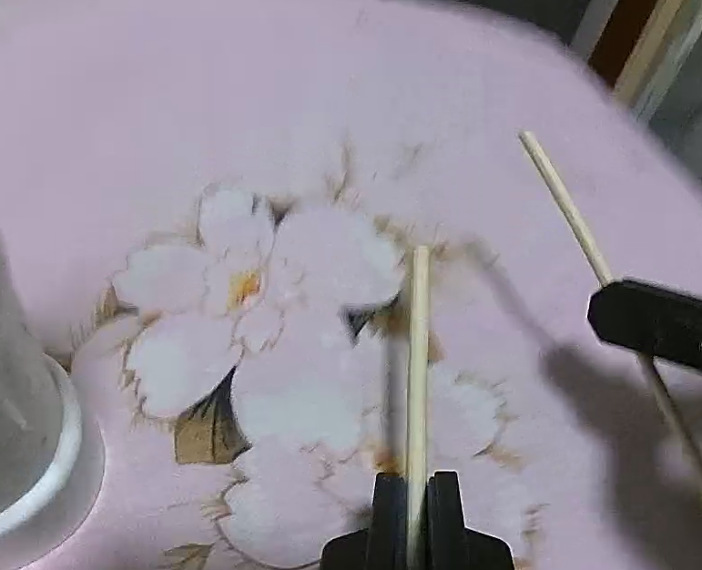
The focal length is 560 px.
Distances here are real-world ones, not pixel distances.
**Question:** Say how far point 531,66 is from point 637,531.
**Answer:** approx. 31.5 cm

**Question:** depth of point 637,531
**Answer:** approx. 14.7 cm

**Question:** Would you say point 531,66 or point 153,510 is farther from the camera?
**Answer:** point 531,66

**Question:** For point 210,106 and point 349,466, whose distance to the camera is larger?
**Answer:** point 210,106

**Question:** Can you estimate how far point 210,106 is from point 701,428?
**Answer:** approx. 25.0 cm

